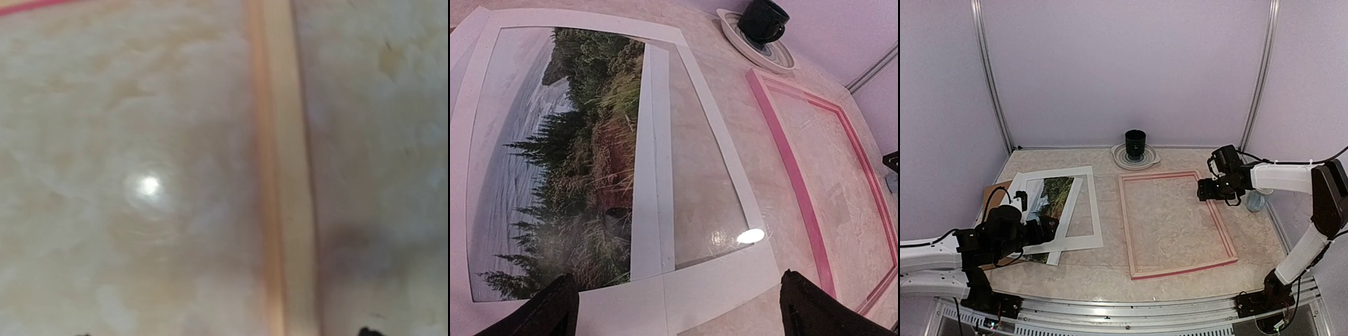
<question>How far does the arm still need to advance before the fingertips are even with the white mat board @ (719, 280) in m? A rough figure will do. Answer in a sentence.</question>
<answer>The axial distance from the jaws to the white mat board @ (719, 280) is 0.08 metres.</answer>
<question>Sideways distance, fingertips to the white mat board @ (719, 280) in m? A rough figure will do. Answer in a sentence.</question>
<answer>The sideways correction needed to align the end effector with the white mat board @ (719, 280) is 0.04 metres right.</answer>
